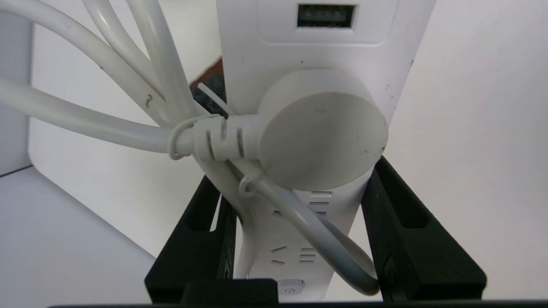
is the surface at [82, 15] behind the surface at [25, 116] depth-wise Nope.
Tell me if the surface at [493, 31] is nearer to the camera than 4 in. Nope.
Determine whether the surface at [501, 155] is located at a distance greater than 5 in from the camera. Yep.
